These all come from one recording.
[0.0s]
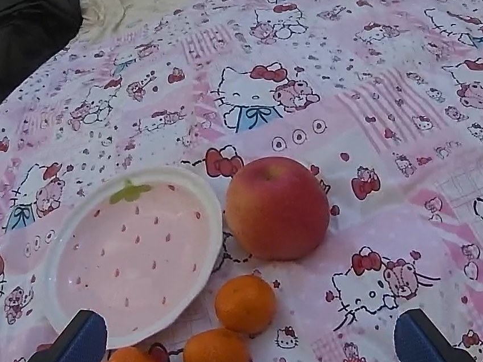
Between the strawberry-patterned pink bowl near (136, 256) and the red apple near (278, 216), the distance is 16cm.
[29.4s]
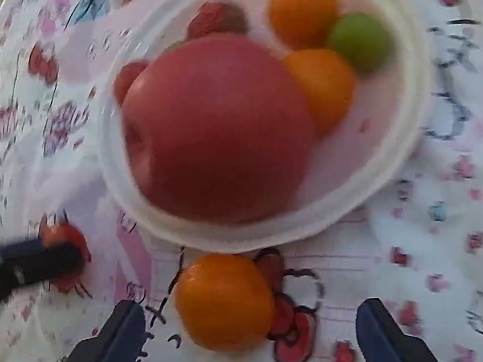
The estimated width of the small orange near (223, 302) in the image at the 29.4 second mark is 4cm.
